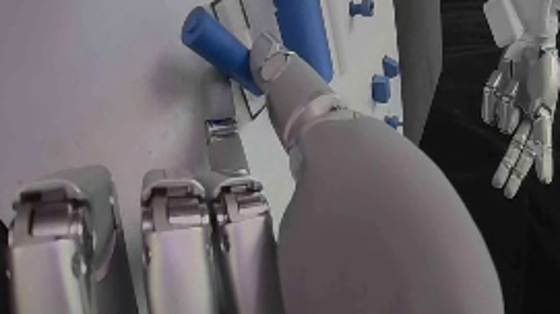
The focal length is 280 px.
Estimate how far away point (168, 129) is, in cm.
12.5
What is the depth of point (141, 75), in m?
0.111
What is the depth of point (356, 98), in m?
0.266
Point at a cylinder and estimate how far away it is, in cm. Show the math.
Pixel: (294, 9)
Edge pixels: (279, 25), (324, 16)
Apparent size = √((324 − 279)² + (25 − 16)²) = 46 px
Real size ≈ 2.6 cm
Distance from the camera = focal length × real size ÷ apparent size = 280 × 2.6 ÷ 46 = 15.8 cm
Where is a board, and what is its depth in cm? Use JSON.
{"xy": [71, 17], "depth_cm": 8.4}
